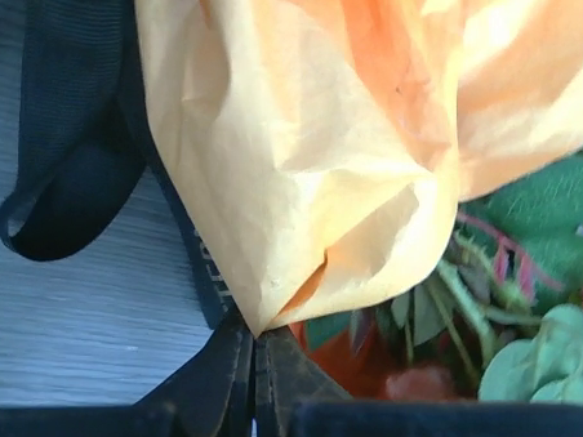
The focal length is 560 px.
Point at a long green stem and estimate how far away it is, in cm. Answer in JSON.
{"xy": [468, 308], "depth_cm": 18.9}
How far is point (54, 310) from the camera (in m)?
0.187
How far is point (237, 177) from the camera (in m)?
0.106
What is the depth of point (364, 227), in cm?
11.2
